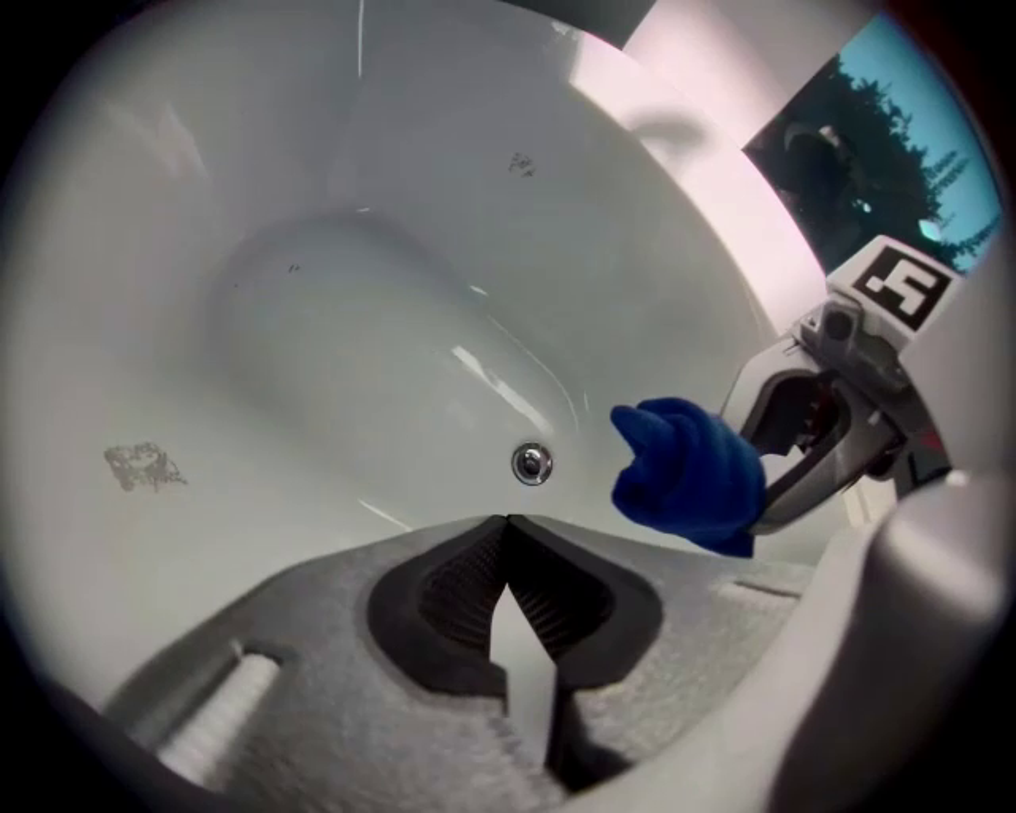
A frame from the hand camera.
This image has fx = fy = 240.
Quick one: is the drain located at x=532, y=464 under 200 millimetres wide? Reply YES or NO.
Answer:
YES
Camera-to-drain located at x=532, y=464 range, in millimetres?
Answer:
365
